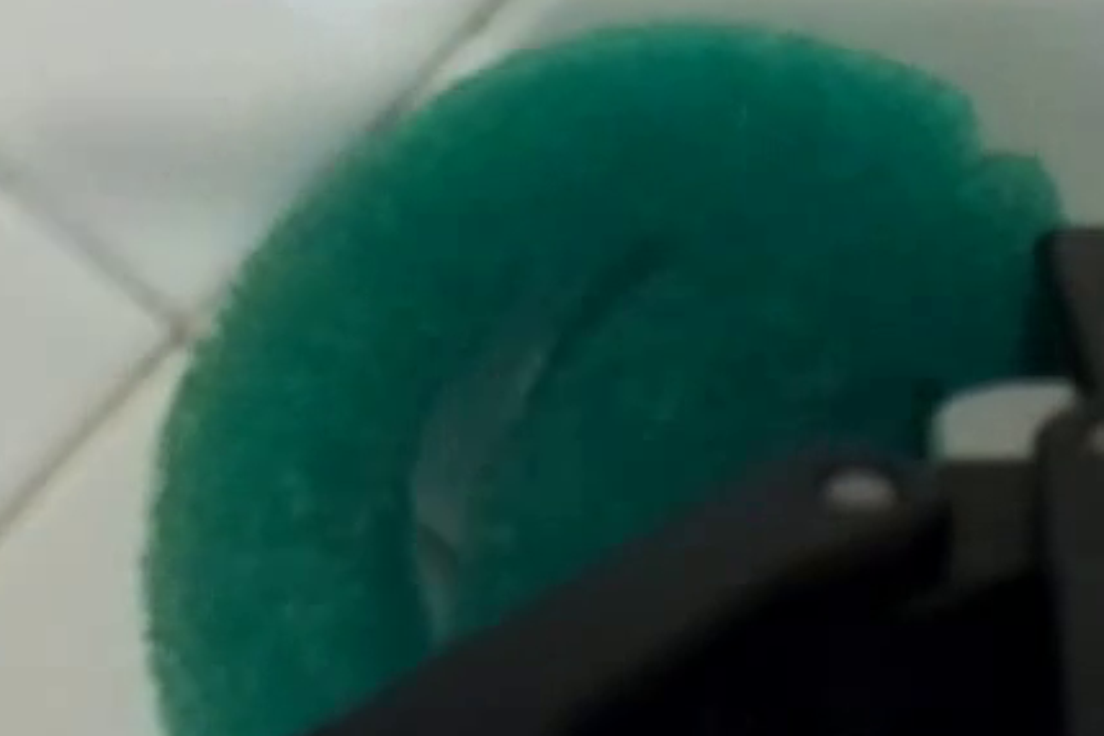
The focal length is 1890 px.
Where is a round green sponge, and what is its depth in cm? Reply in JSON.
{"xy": [654, 271], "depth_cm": 16.4}
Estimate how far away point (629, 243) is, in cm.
16.4
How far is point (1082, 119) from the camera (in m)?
0.205
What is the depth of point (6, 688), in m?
0.218
